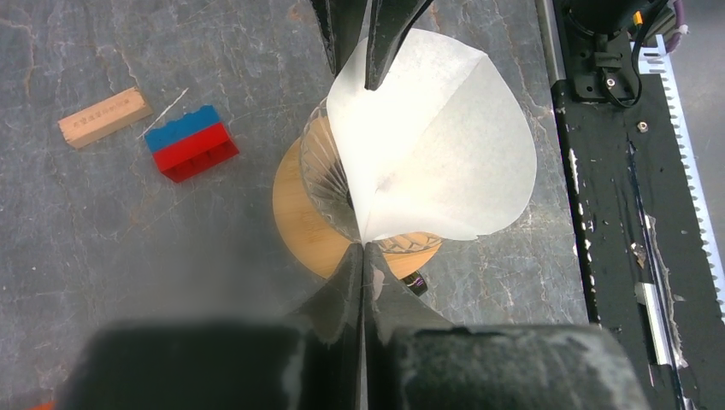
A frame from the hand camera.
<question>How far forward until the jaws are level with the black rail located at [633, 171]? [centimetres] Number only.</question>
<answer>17.4</answer>
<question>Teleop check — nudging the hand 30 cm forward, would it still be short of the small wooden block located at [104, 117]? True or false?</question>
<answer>false</answer>
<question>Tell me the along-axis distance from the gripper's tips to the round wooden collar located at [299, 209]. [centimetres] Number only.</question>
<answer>7.1</answer>
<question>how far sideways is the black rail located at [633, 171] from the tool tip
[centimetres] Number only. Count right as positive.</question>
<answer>+26.4</answer>
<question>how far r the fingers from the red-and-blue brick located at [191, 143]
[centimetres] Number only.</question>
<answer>23.5</answer>
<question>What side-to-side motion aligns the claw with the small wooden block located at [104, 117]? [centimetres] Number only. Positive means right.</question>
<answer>-23.8</answer>
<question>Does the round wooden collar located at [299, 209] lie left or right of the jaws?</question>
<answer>left</answer>
